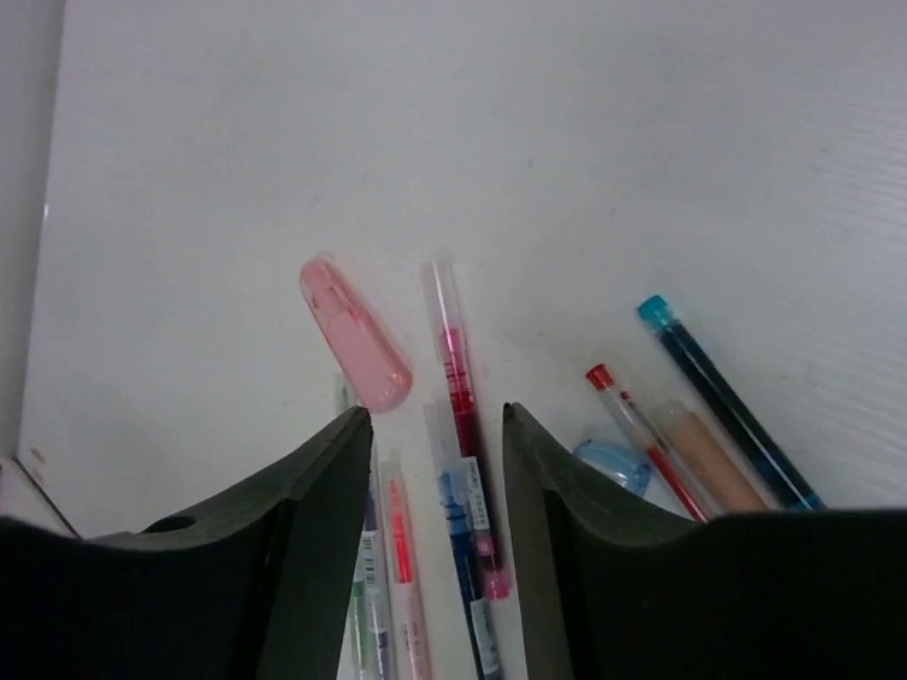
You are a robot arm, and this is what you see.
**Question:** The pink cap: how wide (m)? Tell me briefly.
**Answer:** To grasp the pink cap, the gripper must open about 0.026 metres.

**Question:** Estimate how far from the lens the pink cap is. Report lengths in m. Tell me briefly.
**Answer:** The distance between the lens and the pink cap is 0.260 metres.

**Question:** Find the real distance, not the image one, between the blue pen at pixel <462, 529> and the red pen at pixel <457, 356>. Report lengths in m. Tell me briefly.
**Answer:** The blue pen at pixel <462, 529> and the red pen at pixel <457, 356> are 0.073 metres apart.

